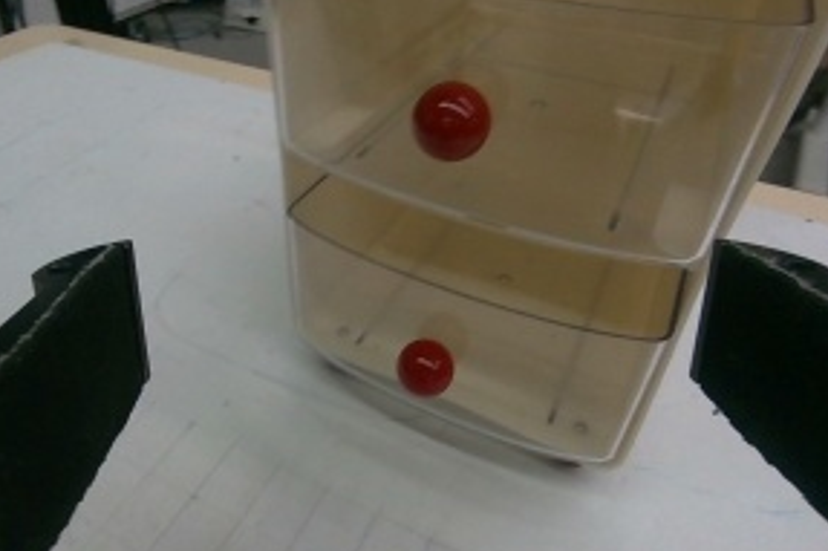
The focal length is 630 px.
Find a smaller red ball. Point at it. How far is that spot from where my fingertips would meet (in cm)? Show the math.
Where the fingertips would meet: pixel (400, 281), depth ≈ 11.2 cm
Smaller red ball: pixel (425, 359), depth ≈ 18.5 cm
Ahead = object depth - fingertip depth = 18.5 - 11.2 = 7.3 cm
Right of the fingertips ≈ 1.3 cm
Down from the fingertips ≈ 2.7 cm
Straight-line distance = sqrt(ahead^2 + right^2 + down^2) = sqrt(7.3^2 + 1.3^2 + 2.7^2) = 7.9 cm
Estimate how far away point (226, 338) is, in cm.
27.0
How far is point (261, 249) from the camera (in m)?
0.321
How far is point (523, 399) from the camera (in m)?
0.191
